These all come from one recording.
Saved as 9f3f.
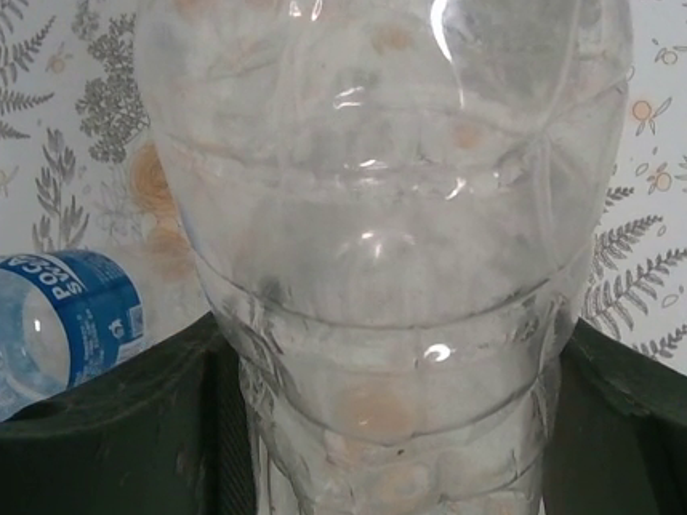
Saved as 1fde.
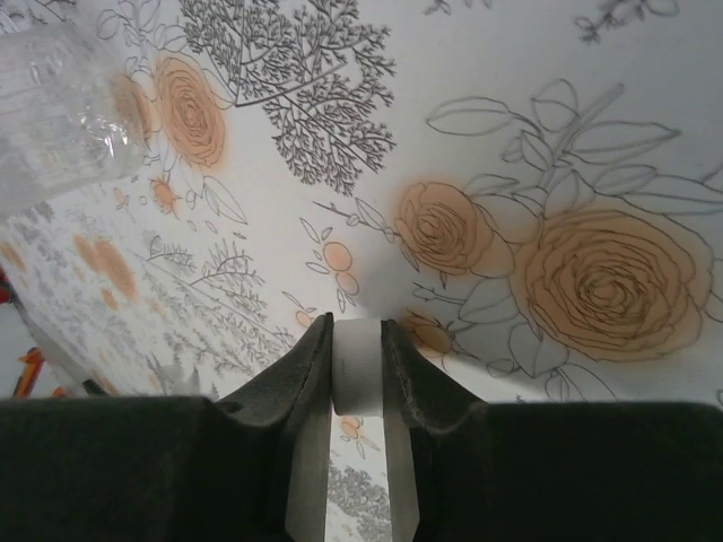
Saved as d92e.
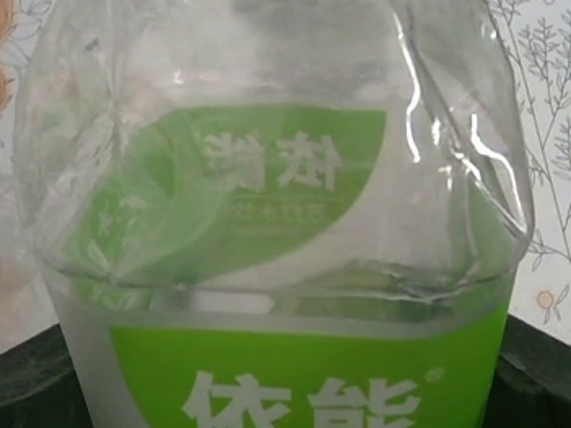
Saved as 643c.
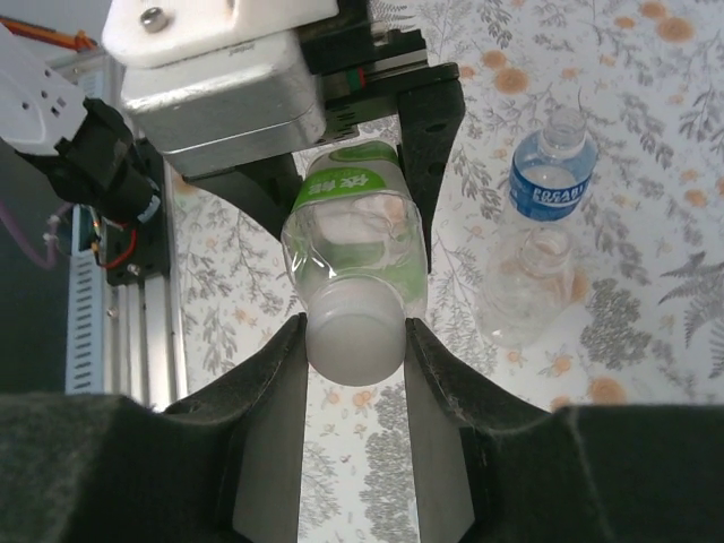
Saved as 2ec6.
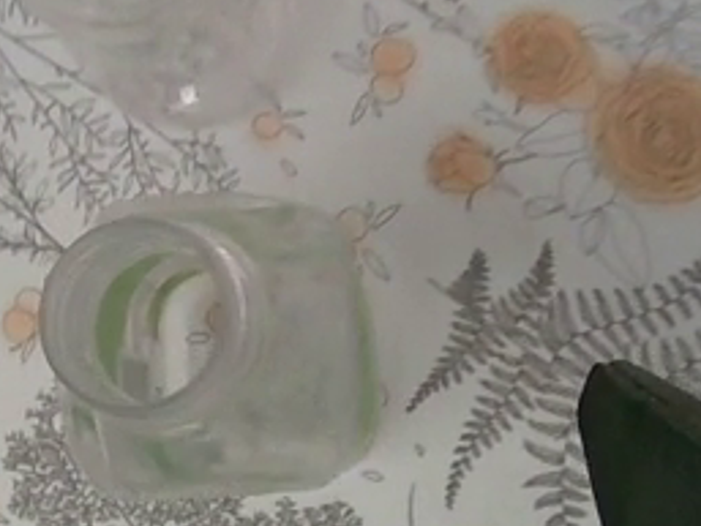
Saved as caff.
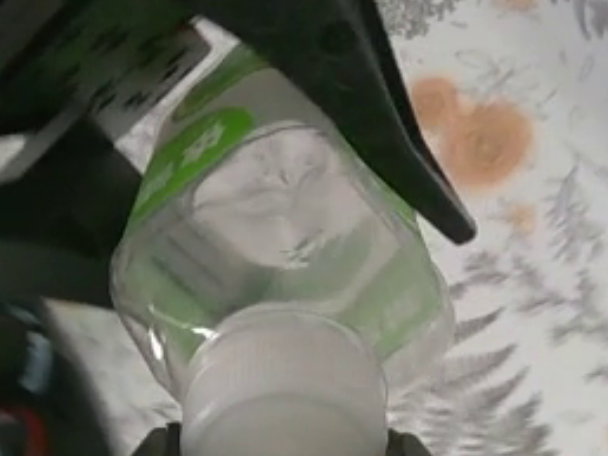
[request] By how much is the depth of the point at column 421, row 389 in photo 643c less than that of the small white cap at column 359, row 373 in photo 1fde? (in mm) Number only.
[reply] 24
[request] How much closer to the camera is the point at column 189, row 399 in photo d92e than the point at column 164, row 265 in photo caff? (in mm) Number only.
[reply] 101
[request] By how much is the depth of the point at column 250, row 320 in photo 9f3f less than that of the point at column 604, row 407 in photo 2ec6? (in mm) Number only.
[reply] 21
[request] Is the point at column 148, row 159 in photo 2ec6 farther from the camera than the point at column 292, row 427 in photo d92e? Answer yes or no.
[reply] yes
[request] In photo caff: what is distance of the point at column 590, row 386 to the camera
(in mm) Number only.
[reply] 390
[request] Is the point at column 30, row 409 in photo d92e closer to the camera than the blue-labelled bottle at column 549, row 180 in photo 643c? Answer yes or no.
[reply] yes
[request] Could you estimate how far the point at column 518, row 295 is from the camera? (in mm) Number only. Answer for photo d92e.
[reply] 324
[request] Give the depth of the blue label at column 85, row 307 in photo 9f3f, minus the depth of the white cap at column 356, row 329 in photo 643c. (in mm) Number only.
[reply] 99
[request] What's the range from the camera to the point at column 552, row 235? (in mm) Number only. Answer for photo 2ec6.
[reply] 308
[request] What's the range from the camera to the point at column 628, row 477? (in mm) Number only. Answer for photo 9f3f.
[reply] 70
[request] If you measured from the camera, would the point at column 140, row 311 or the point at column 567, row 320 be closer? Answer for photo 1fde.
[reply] point at column 567, row 320
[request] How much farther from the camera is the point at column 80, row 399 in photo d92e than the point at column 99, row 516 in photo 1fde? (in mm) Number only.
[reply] 51
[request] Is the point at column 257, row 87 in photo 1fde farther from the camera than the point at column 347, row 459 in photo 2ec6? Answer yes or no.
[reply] no
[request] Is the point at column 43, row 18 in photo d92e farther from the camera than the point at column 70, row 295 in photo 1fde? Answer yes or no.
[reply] no
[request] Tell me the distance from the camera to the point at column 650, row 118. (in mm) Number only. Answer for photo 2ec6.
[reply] 311
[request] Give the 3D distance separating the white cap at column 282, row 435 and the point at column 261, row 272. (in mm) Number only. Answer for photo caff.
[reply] 41
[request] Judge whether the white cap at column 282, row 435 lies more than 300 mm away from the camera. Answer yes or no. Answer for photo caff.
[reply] no
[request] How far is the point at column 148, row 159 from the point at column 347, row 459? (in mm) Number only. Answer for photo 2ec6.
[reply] 106
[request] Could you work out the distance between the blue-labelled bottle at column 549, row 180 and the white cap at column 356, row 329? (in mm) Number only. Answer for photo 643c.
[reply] 257
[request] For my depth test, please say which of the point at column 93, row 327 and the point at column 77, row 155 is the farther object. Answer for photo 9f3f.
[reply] point at column 77, row 155
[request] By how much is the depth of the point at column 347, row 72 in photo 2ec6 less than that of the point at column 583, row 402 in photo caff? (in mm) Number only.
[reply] 70
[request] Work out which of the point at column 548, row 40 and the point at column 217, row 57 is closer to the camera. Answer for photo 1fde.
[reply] point at column 548, row 40
